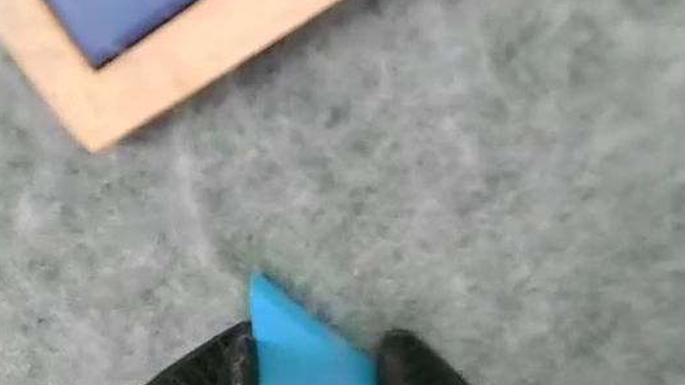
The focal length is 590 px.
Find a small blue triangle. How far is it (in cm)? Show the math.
Location: (315, 379)
Edge pixels: (259, 374), (373, 366)
Size in pixels = √((373 − 259)² + (374 − 366)²) = 114 px
Actual size ≈ 2.4 cm
Distance from the camera = focal length × actual size ÷ size in pixels = 590 × 2.4 ÷ 114 = 12.4 cm
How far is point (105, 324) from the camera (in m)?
0.125
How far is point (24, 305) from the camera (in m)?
0.125
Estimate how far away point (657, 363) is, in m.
0.116
